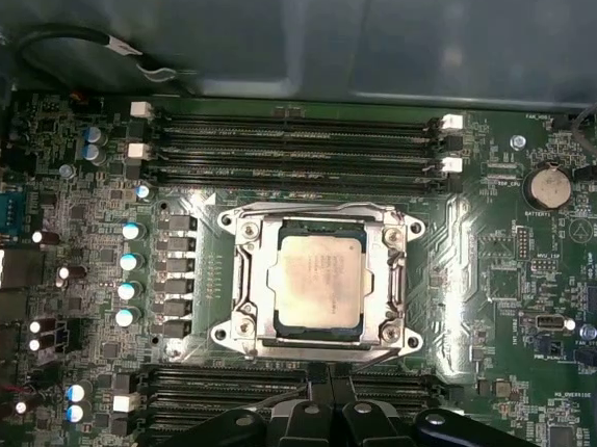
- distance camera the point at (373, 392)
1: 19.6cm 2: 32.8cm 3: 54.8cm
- 1
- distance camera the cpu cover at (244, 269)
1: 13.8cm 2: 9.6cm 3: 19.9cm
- 3
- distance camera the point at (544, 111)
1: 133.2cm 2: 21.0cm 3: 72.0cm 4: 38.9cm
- 2
